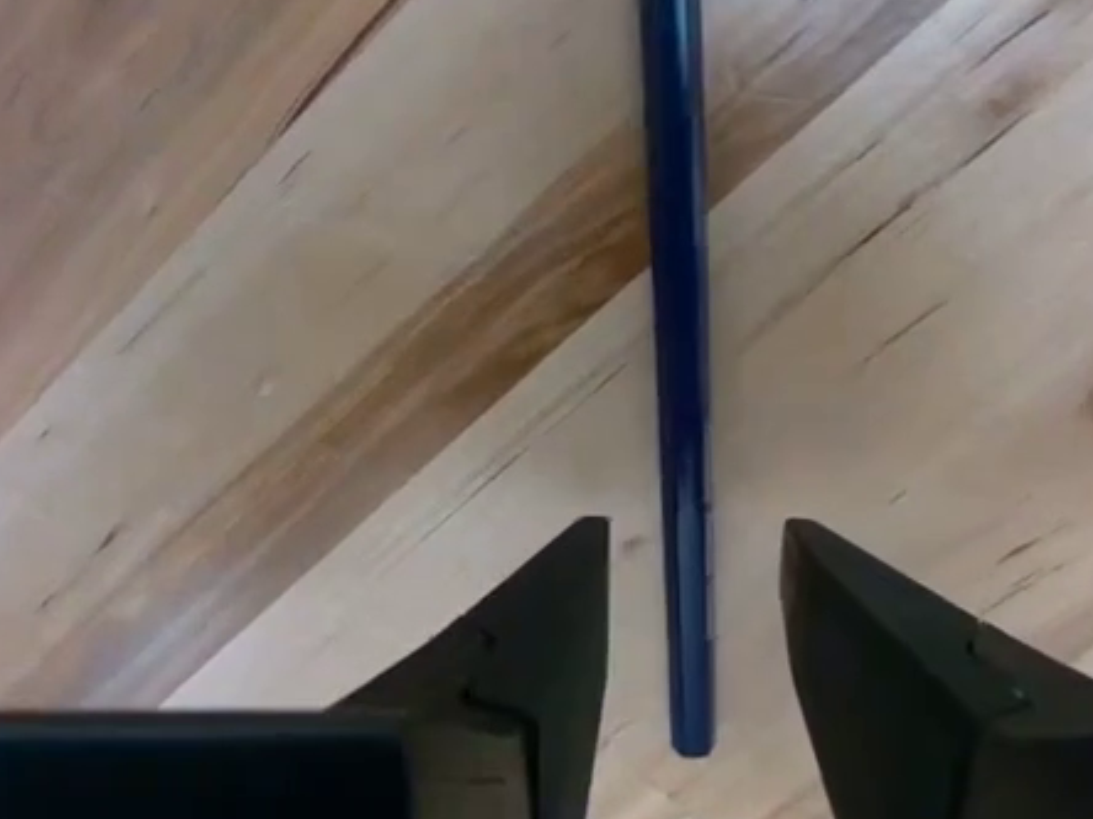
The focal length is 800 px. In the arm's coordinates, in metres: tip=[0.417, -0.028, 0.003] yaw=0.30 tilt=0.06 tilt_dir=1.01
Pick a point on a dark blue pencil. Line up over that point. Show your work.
Dark blue pencil: at (680, 340)
Where the gripper would land: (701, 530)
Offset right in the picture ≈ -0.004 m
Offset up in the picture ≈ 0.028 m
Picture right, in the arm's axes = (cos(yaw), sin(yaw)) = (cos(0.30), sin(0.30)) = (0.955, 0.296)
Picture up, in the arm's axes = (-sin(yaw), cos(yaw)) = (-0.296, 0.955)
Move = offset right · picture right + offset up · picture up = -0.004 · (0.955, 0.296) + 0.028 · (-0.296, 0.955) = (-0.012, 0.026) m
Target = tip + move = (0.417, -0.028) + (-0.012, 0.026) = (0.405, -0.002) m
Length of the move = √((-0.012)² + 0.026²) = 0.029 m
Lined up before moving (within 0.02 m)? 0.029 ≥ 0.02, so no
